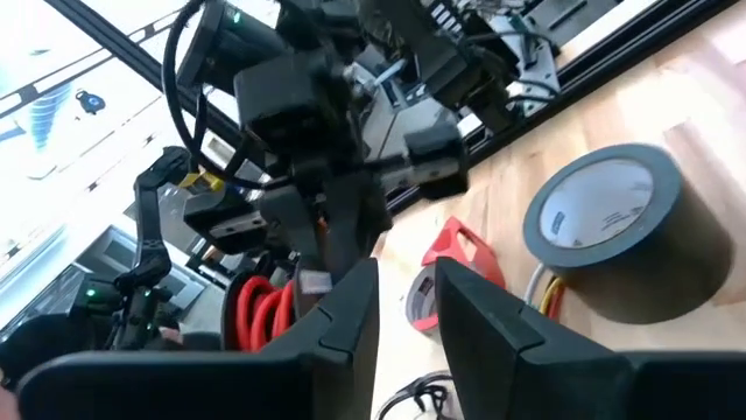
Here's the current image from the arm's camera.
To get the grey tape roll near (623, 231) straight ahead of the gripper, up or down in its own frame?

down

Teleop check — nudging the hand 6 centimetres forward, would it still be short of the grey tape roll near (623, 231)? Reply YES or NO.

YES

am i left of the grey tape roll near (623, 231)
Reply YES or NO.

YES

